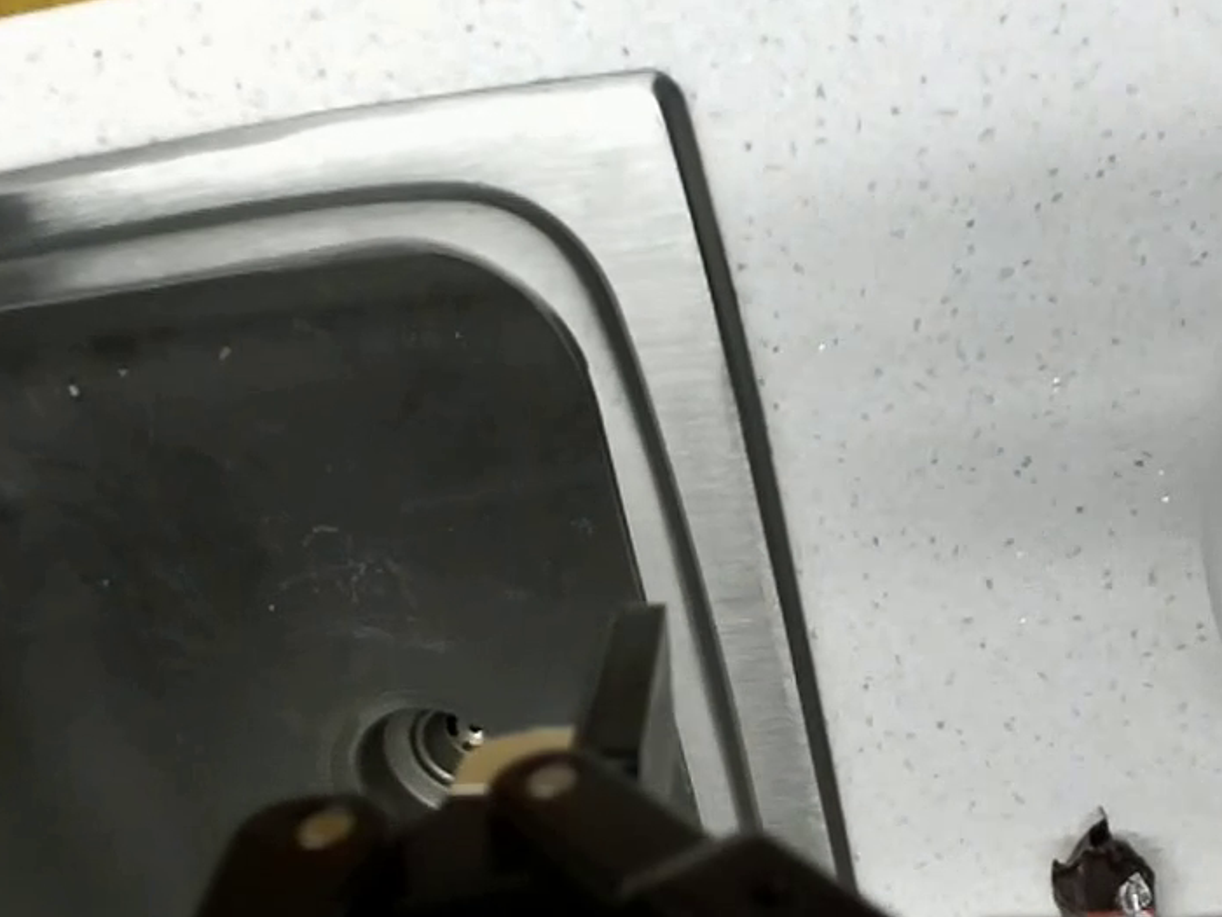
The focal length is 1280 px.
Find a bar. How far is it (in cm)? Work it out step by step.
Location: (1105, 881)
Endpoints: (1051, 864), (1149, 864)
Size in pixels = 1149 - 1051 = 98 px
Real size ≈ 3.2 cm
Depth = focal length · real size / size in pixels = 1280 · 3.2 / 98 = 41.8 cm
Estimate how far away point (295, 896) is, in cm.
10.0
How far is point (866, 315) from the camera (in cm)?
36.4
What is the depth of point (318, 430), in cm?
46.7
